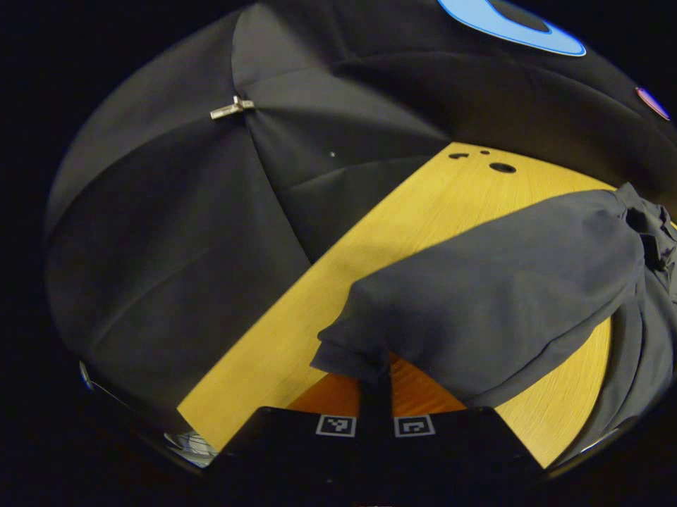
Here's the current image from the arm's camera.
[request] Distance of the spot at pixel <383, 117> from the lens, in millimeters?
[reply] That's 435 millimeters.
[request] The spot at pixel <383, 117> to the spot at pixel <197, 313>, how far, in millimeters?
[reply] Roughly 692 millimeters in a straight line.
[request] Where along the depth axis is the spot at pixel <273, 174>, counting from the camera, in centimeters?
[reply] I'd say 50 centimeters.
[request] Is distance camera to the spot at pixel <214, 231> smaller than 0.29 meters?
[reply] No
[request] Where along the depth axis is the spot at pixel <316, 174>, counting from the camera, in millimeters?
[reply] The camera is 530 millimeters from the spot at pixel <316, 174>.
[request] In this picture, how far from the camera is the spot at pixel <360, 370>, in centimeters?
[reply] I'd say 12 centimeters.
